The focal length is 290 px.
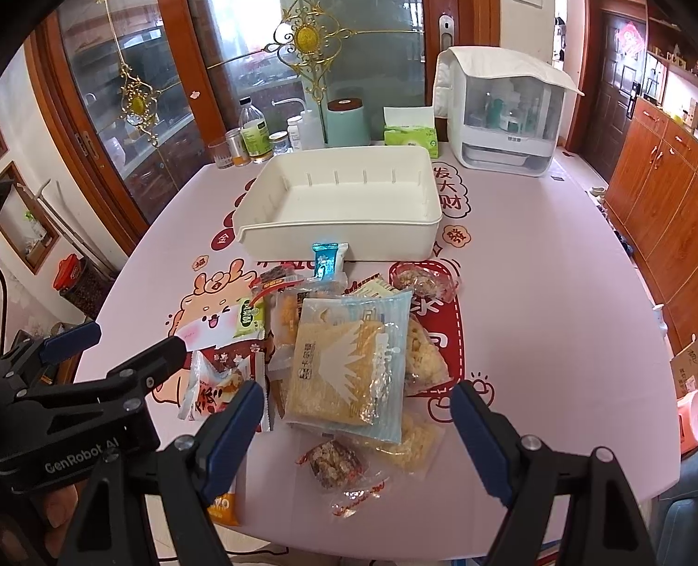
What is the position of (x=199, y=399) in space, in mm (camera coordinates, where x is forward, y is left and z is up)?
(274, 173, -130)

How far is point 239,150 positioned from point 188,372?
622mm

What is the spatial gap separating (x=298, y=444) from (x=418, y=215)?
1.344 ft

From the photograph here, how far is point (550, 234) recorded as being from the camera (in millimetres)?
434

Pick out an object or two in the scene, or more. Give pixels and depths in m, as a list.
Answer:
- small blue packet [326, 262]: 0.394 m
- brown nut bar [335, 464]: 0.236 m
- empty cream tray [337, 239]: 0.396 m

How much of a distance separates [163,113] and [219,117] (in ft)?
3.942

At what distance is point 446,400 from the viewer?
0.288 meters

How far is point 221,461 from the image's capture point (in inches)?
2.70

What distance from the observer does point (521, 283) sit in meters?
0.375

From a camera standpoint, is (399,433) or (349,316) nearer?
(399,433)

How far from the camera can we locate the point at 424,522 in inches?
8.06

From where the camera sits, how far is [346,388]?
0.253m

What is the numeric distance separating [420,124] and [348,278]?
0.464 meters

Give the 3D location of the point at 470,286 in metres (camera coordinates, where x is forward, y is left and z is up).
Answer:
(0.382, -0.174, -0.002)

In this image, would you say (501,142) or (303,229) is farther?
(501,142)

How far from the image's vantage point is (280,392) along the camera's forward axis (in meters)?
0.307

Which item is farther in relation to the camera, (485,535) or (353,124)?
(353,124)

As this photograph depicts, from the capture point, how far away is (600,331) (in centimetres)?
30.0
